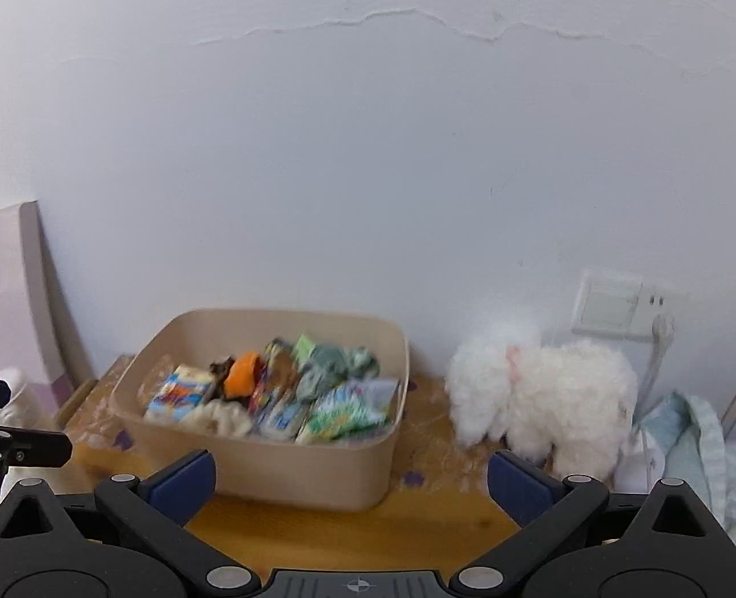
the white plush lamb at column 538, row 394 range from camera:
389 mm
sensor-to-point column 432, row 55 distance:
390 mm
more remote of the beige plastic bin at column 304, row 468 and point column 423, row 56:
point column 423, row 56
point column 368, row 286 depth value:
522 mm
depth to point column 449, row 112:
414 mm
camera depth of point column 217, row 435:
323 mm
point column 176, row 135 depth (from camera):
457 mm
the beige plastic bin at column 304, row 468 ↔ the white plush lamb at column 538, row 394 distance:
234 mm
